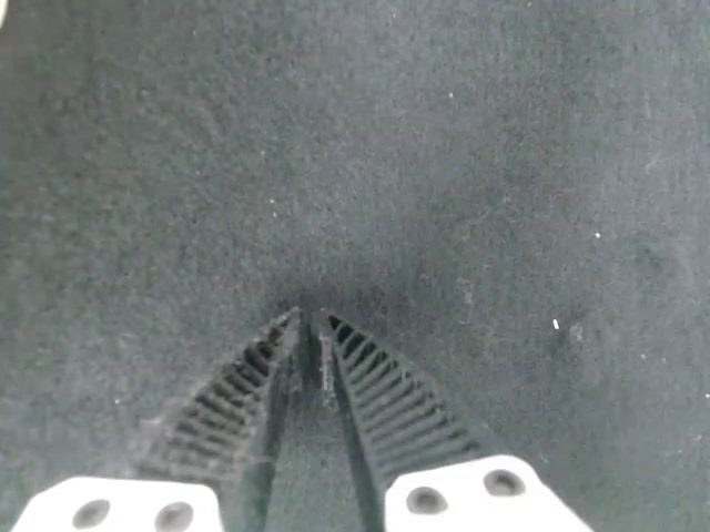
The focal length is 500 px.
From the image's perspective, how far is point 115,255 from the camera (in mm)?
124

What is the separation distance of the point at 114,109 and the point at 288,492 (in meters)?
0.10

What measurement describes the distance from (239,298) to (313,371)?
2.7 cm

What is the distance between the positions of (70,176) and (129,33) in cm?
3.7

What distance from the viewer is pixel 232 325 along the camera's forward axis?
0.427 ft

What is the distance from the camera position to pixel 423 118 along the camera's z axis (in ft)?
0.45

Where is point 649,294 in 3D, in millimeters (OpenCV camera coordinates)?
(92, 11, 154)

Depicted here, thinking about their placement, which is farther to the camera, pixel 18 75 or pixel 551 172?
pixel 551 172

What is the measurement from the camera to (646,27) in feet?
0.49

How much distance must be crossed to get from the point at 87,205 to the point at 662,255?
163 millimetres

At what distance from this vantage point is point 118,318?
0.12 m

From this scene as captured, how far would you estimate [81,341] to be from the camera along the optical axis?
12.3cm

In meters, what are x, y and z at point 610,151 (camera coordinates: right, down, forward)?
(0.077, -0.032, 0.149)

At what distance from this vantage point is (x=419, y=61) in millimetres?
136

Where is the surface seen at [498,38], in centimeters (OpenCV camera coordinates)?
(4.2, -6.1, 14.0)

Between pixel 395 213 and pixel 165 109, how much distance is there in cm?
6.4

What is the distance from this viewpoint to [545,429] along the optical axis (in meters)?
0.15

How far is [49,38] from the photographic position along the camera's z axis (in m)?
0.12

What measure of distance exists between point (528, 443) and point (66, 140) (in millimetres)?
149
